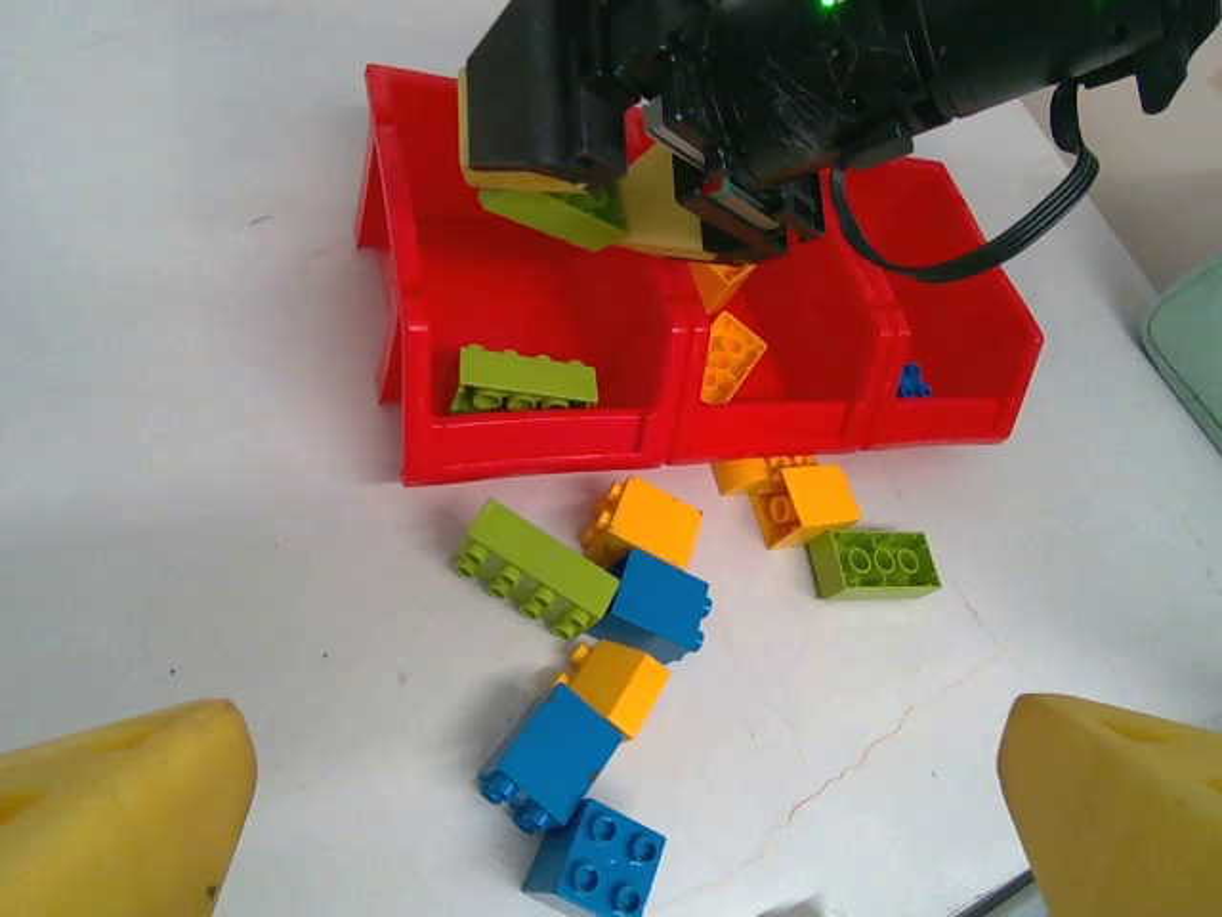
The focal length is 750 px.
> Measure how far the lime green lego at pixel (558,587) and the blue brick at pixel (596,868) are from each other. A rough figure will do.
~10 centimeters
> Looking at this picture, how long is the lime green lego at pixel (558,587)? A rough figure will do.
~6 centimeters
